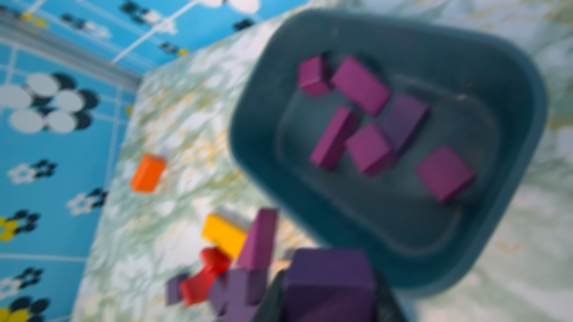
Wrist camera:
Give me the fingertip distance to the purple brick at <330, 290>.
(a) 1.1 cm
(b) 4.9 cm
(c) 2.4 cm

(c)

